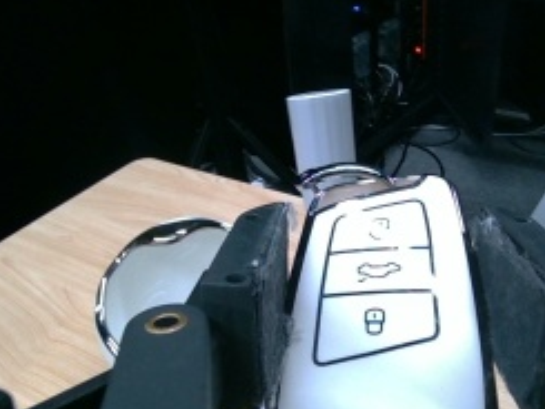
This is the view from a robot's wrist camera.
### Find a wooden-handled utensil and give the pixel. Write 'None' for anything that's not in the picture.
None

